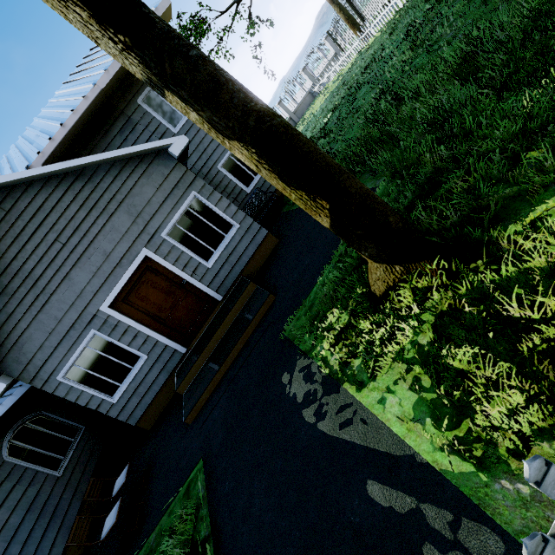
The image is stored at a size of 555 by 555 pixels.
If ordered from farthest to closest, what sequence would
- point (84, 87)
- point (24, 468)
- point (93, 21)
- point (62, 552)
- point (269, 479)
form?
point (84, 87), point (24, 468), point (62, 552), point (269, 479), point (93, 21)

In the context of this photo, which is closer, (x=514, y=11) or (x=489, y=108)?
(x=489, y=108)

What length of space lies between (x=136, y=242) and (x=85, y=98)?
484cm

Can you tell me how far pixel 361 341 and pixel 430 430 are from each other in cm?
109

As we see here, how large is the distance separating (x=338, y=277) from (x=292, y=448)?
7.69 feet

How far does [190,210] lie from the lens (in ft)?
22.4

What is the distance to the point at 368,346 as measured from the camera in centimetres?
284

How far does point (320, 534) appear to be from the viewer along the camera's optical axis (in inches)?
89.4

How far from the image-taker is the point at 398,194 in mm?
4234

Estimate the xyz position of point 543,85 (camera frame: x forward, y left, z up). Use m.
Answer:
(2.86, -2.74, 1.98)

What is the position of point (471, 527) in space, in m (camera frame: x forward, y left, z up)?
(1.64, -1.14, -1.47)

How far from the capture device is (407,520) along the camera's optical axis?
189cm

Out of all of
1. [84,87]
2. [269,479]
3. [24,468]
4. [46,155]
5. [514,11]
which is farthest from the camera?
[84,87]

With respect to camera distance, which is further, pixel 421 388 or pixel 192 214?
pixel 192 214

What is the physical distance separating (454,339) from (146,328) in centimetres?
651

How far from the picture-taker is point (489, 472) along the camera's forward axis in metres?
1.72

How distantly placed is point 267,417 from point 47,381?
5.72 m

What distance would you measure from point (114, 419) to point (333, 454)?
32.6ft

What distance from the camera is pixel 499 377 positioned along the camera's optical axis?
6.18 feet

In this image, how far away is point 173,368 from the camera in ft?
23.5

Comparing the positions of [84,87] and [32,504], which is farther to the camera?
[84,87]

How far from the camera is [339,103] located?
12.2 m

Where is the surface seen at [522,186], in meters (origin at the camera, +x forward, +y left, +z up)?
(2.50, -2.21, 0.83)
